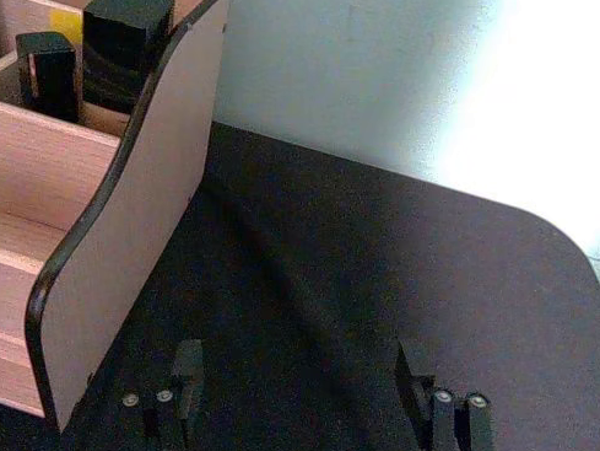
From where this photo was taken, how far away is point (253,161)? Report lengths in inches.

14.6 inches

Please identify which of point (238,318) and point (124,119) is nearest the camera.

point (124,119)

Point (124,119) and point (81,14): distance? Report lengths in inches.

2.4 inches

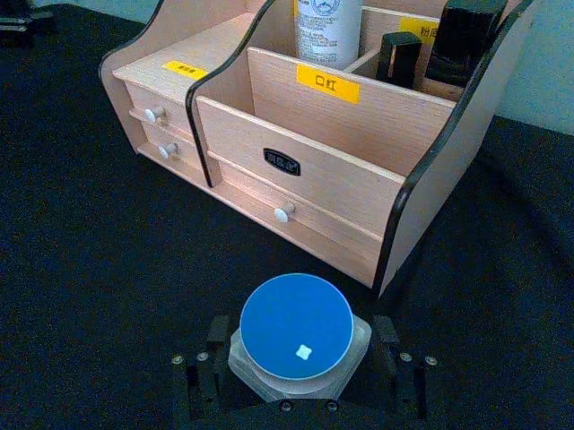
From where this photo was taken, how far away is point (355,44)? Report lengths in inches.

9.8 inches

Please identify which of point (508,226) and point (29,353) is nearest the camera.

point (29,353)

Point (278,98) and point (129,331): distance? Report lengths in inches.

7.8 inches

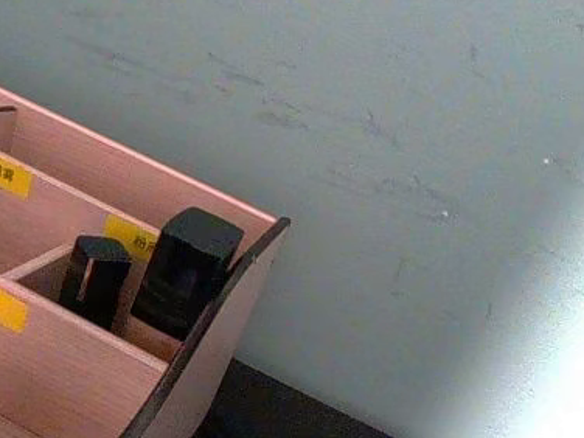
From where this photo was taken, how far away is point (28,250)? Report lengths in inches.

11.4 inches

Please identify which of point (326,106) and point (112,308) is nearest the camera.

point (112,308)

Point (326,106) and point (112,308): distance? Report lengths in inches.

7.9 inches

